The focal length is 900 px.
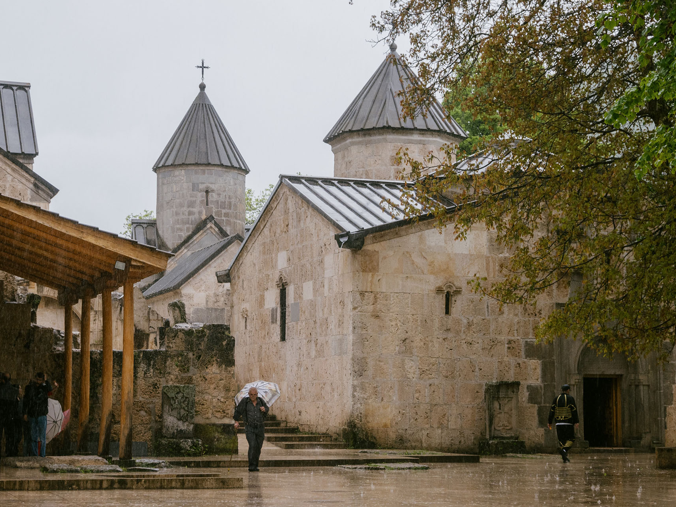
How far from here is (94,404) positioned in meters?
15.0

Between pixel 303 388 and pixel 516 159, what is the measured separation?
9.02 meters

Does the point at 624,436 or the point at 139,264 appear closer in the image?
the point at 139,264

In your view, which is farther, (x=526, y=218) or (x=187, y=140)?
(x=187, y=140)

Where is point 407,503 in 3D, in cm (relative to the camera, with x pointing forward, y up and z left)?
(904, -250, -70)

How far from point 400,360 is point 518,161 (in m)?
6.57

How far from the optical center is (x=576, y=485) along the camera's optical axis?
474 inches

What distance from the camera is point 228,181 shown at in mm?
41699

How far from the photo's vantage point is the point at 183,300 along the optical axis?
112 ft

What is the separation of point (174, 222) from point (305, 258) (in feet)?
73.4

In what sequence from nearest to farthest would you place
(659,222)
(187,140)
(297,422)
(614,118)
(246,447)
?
(614,118) → (659,222) → (246,447) → (297,422) → (187,140)

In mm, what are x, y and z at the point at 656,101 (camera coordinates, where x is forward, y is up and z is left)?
(11847, 1985, -4155)

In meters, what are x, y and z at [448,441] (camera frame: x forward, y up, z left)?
(18.57, -3.87, -2.27)

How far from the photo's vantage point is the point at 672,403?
2090 centimetres

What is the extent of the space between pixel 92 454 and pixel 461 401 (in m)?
8.00

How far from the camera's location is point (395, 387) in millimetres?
18242

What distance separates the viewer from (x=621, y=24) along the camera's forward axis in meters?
12.0

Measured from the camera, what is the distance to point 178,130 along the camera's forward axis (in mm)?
42624

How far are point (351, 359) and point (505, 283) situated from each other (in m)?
5.13

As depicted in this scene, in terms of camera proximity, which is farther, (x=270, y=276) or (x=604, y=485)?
(x=270, y=276)

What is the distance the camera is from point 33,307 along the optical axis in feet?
55.1

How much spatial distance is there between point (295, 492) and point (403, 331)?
8.64m

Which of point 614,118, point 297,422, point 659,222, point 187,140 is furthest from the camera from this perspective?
point 187,140
